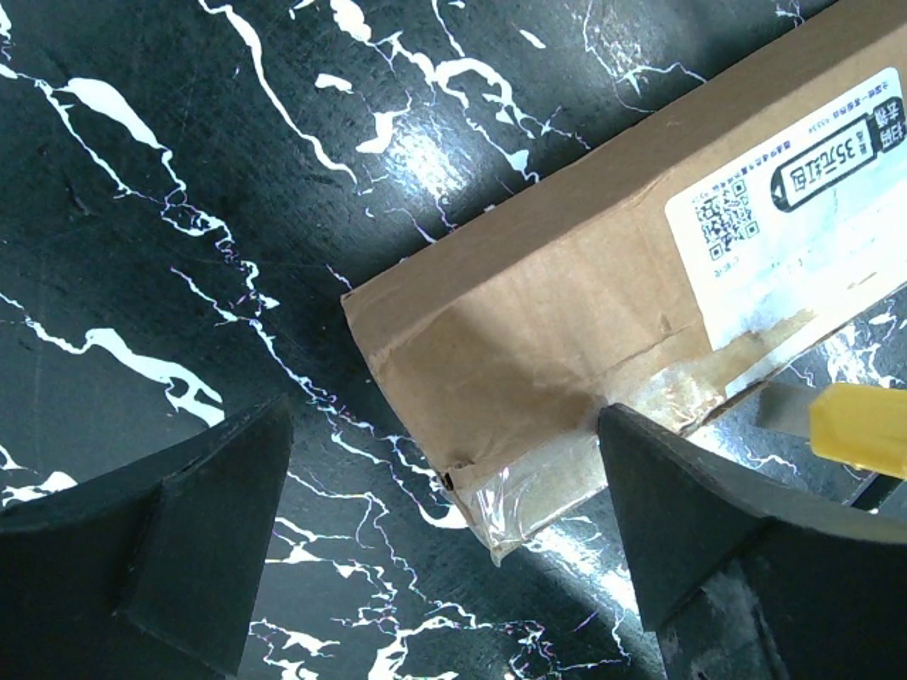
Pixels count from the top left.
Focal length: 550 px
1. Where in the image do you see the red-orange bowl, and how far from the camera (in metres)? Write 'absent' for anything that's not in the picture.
absent
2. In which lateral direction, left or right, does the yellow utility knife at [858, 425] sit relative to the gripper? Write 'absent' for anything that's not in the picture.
Right
